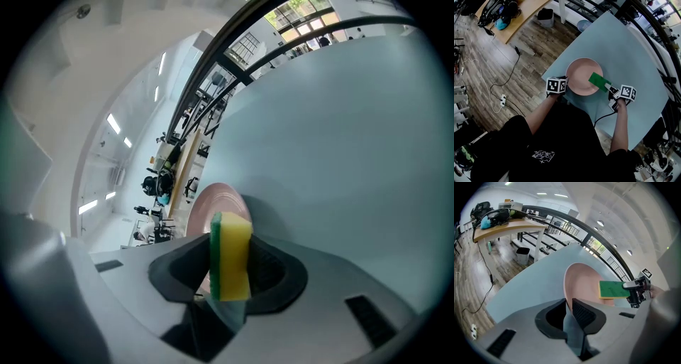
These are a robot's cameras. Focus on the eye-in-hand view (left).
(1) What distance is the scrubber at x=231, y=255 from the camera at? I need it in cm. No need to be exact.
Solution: About 8 centimeters.
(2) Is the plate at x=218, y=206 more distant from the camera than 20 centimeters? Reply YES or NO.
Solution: YES.
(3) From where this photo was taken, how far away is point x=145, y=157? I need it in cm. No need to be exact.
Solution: About 461 centimeters.
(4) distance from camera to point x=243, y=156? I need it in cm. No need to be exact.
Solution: About 27 centimeters.
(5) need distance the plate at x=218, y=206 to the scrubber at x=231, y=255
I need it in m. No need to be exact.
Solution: About 0.20 meters.
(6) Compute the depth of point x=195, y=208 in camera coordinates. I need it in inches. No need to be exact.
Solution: About 13 inches.
